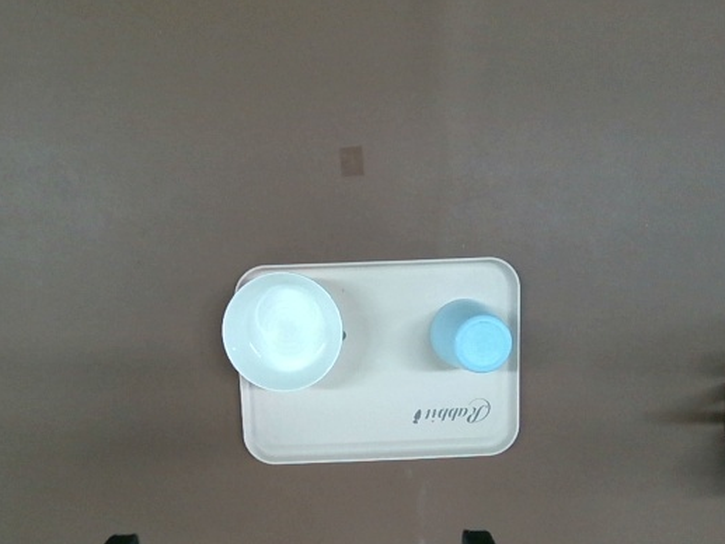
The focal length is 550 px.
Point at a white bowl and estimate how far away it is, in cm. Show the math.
Location: (282, 324)
Endpoints: (223, 331), (341, 331)
Size in the image = 341 − 223 = 118 px
Real size ≈ 11.8 cm
Distance = focal length × real size ÷ size in the image = 550 × 11.8 ÷ 118 = 55.0 cm
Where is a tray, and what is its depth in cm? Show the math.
Location: (387, 401)
Endpoints: (377, 263), (384, 459)
Size in the image = √((384 − 377)² + (459 − 263)²) = 196 px
Real size ≈ 21.9 cm
Distance = focal length × real size ÷ size in the image = 550 × 21.9 ÷ 196 = 61.5 cm
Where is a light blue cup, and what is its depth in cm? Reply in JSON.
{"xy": [469, 338], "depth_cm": 50.8}
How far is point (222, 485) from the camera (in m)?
0.616
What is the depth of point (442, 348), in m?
0.562
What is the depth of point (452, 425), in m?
0.608
